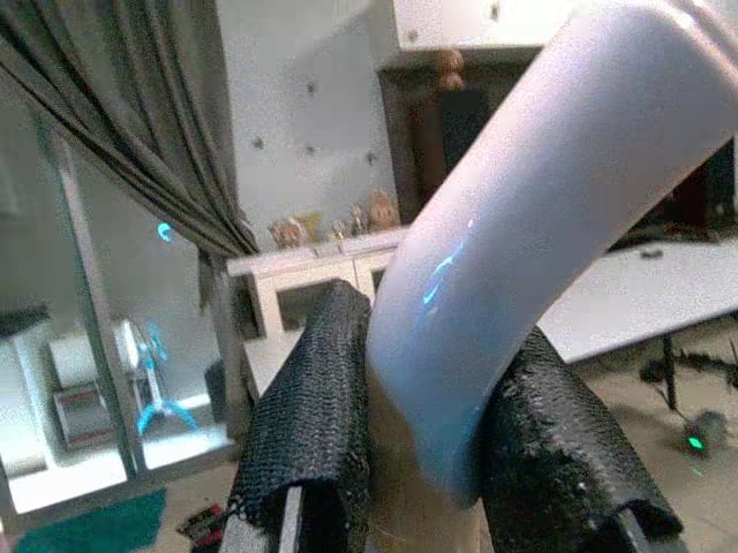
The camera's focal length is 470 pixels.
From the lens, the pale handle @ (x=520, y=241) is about 60 millimetres away.
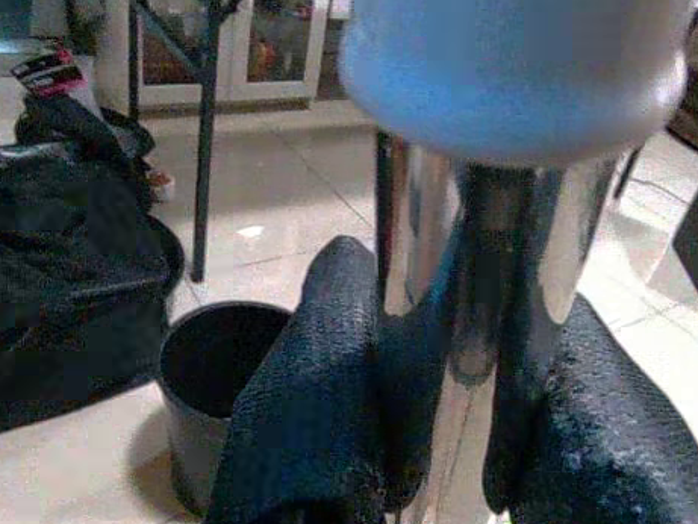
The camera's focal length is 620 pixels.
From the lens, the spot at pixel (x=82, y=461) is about 999 millimetres away.
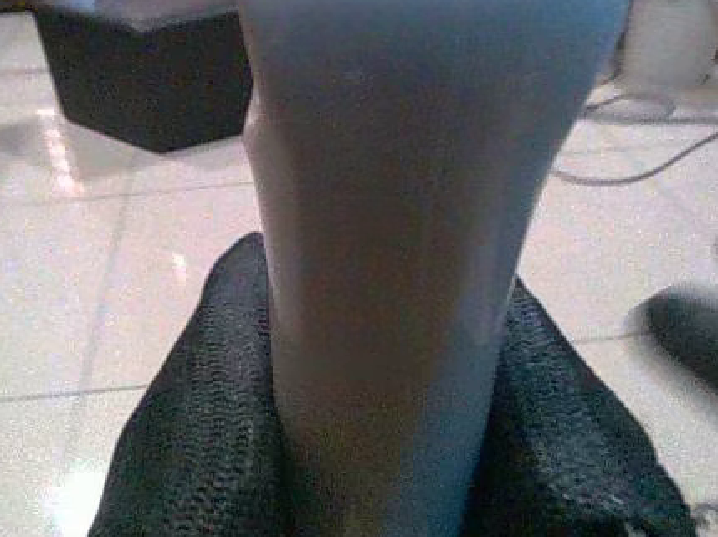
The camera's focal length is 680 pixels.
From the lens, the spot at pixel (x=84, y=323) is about 1064 millimetres away.
